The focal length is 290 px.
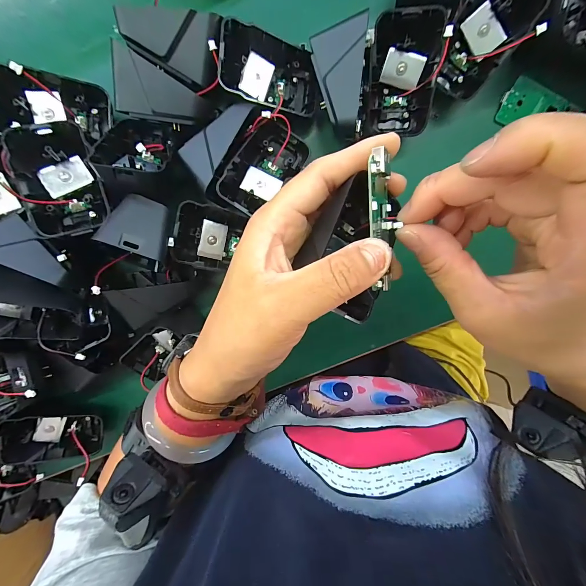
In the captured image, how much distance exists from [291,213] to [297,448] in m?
0.145

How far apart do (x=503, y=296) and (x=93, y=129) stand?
0.941ft

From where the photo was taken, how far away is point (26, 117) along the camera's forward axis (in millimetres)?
200

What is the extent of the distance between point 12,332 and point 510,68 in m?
0.420

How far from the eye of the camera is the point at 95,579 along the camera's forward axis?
0.566 feet

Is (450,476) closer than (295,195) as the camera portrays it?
No

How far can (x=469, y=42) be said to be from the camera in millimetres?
208

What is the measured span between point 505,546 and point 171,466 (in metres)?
0.187

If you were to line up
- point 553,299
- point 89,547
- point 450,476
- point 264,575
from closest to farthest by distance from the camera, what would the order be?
point 553,299
point 264,575
point 450,476
point 89,547

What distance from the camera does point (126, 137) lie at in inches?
8.24

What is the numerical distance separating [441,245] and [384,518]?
0.136 meters

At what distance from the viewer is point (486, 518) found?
145 mm

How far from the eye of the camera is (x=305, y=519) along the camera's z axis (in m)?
0.150

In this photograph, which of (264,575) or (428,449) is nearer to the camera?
(264,575)

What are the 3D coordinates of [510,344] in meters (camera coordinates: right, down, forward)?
(0.100, 0.024, 0.135)

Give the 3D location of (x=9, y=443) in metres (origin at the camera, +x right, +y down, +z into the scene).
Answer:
(-0.225, 0.120, 0.232)

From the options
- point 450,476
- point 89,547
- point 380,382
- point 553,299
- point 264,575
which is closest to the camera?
point 553,299

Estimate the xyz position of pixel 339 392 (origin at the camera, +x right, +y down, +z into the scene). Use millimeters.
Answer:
(41, 88, 261)

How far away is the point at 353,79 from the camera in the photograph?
189 millimetres

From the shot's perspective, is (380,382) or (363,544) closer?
(363,544)

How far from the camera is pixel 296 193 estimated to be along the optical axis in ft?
0.459

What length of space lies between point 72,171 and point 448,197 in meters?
0.229

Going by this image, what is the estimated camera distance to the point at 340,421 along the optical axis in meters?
0.208
